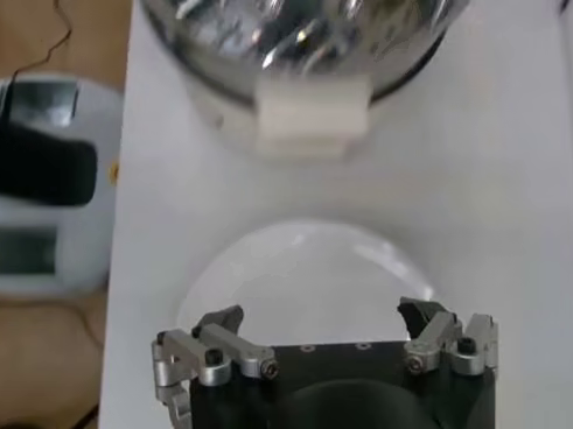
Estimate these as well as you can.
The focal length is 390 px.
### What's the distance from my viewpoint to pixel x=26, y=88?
103.0 centimeters

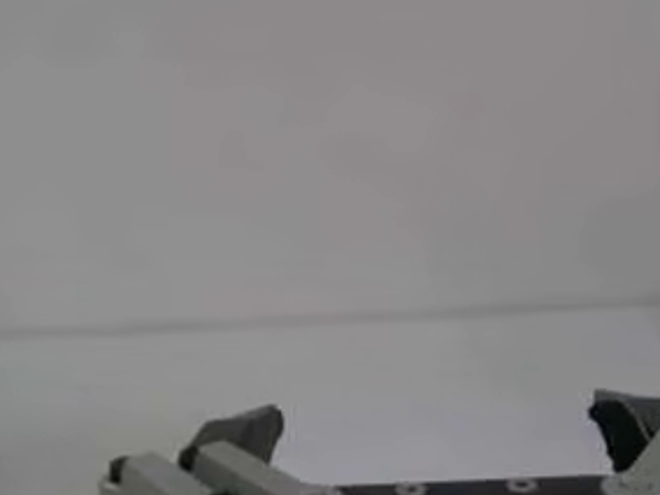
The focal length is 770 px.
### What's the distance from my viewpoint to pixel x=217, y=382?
55.9 centimeters

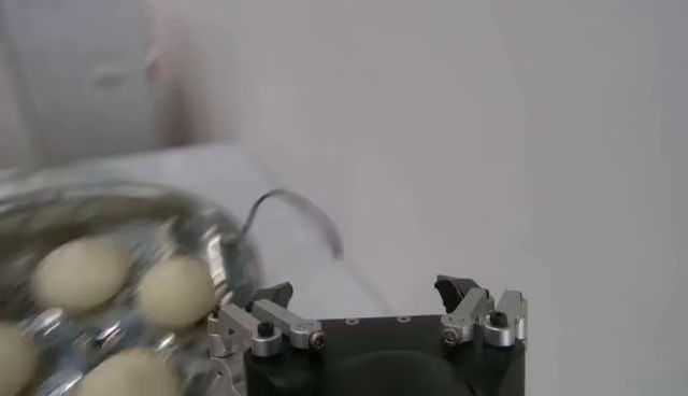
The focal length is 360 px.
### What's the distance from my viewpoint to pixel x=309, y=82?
61.5 centimeters

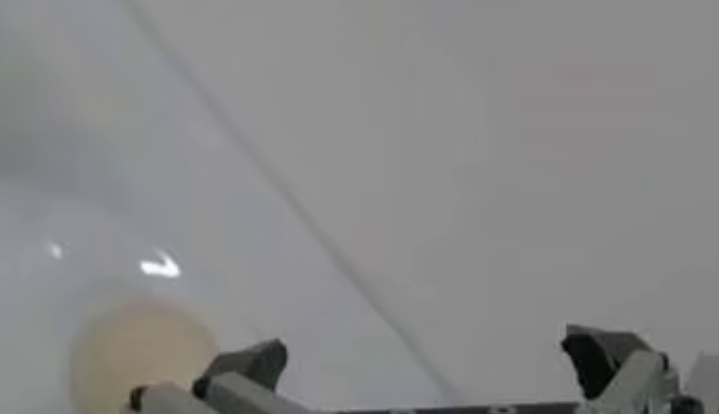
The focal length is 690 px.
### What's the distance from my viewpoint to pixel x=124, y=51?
60.7 centimeters

